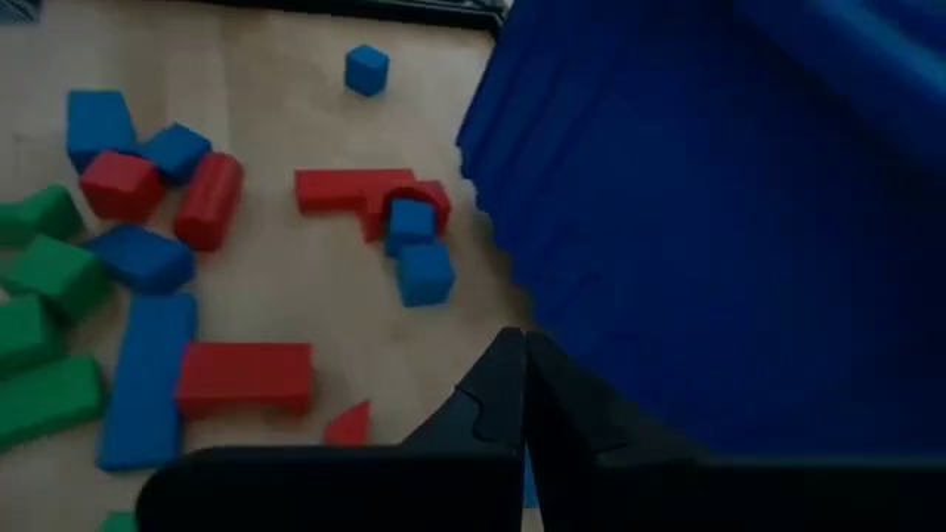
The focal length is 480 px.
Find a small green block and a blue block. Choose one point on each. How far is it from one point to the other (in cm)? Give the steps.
Small green block: pixel (53, 396), depth ≈ 22.1 cm
Blue block: pixel (142, 420), depth ≈ 22.4 cm
Difference across the image ≈ 4.1 cm
Depth difference = 22.4 − 22.1 = 0.3 cm
Total distance = √(difference across the image² + depth difference²) = √(4.1² + 0.3²) = 4.1 cm
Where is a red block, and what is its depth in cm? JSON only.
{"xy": [204, 213], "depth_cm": 28.9}
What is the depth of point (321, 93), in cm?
43.1
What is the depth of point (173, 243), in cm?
27.9
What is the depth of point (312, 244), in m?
0.33
